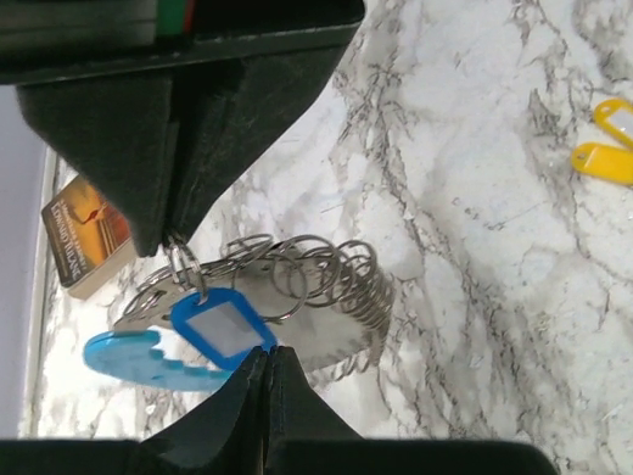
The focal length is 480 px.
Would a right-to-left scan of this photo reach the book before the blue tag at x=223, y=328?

no

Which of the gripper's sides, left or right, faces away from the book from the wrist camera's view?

right

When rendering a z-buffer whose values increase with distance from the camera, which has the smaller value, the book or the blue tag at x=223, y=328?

the blue tag

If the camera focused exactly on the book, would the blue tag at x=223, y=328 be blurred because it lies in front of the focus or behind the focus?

in front of the focus

